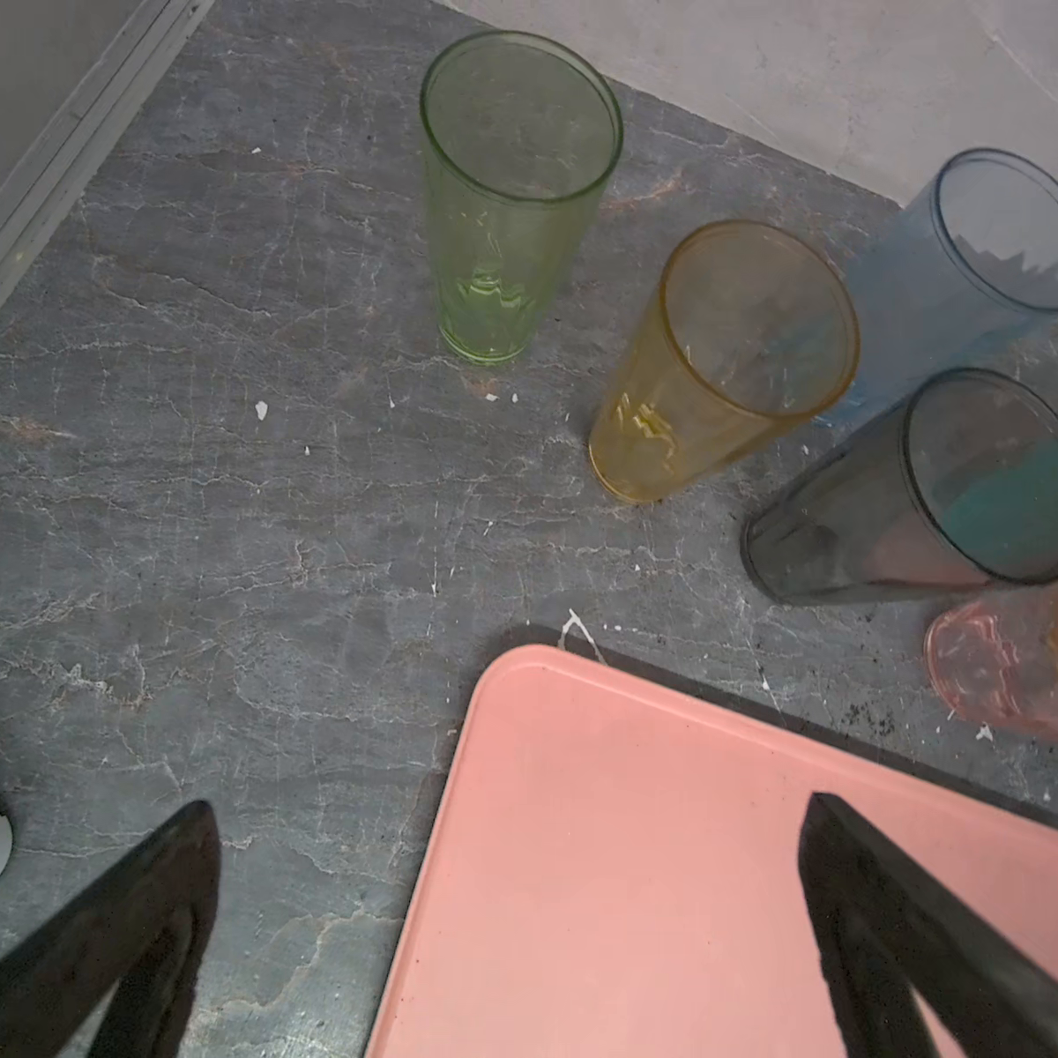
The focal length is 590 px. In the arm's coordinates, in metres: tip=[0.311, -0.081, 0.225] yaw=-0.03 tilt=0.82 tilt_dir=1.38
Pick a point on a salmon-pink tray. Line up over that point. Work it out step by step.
Salmon-pink tray: at (605, 927)
Spot straight below the gripper: (434, 766)
Offset right in the image ≈ 0.084 m
Offset up in the image ≈ -0.068 m
Image right, in the arm's axes = (cos(yaw), sin(yaw)) = (cos(-0.03), sin(-0.03)) = (1.000, -0.030)
Image up, in the arm's axes = (-sin(yaw), cos(yaw)) = (0.030, 1.000)
Move = offset right × image right + offset up × image up = 0.084 × (1.000, -0.030) + (-0.068) × (0.030, 1.000) = (0.082, -0.071) m
Goal = tip + move = (0.311, -0.081) + (0.082, -0.071) = (0.393, -0.152) m
Distance to move = √(0.082² + (-0.071)²) = 0.108 m
Lined up already (within 0.02 m)? 0.108 ≥ 0.02, so no
